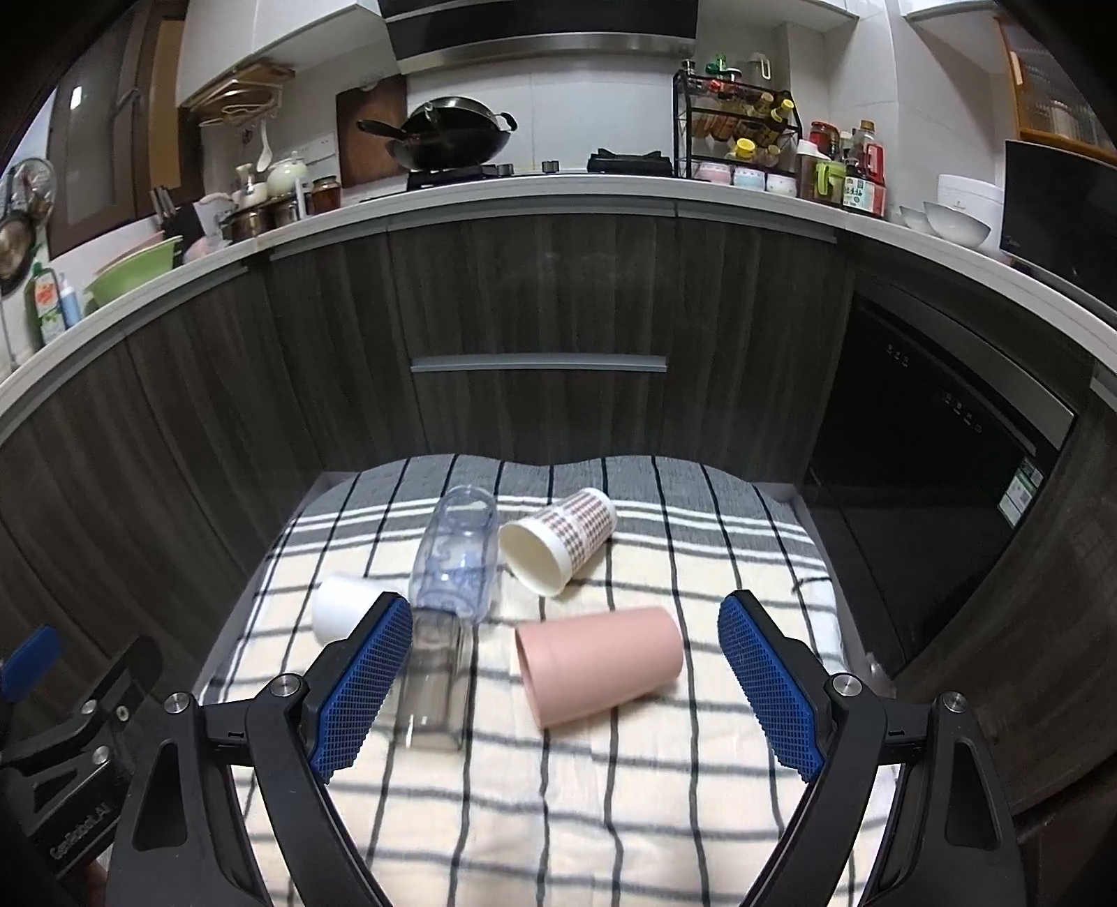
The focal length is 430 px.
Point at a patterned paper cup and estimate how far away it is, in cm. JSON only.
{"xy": [556, 541], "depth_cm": 33.9}
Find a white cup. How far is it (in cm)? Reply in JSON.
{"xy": [339, 604], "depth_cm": 28.4}
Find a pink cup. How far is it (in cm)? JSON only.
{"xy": [601, 674], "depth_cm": 25.4}
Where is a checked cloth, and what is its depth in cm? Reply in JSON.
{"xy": [629, 803], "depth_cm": 22.7}
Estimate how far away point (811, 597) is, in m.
0.35
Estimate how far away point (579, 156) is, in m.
1.05
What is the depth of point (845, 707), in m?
0.06
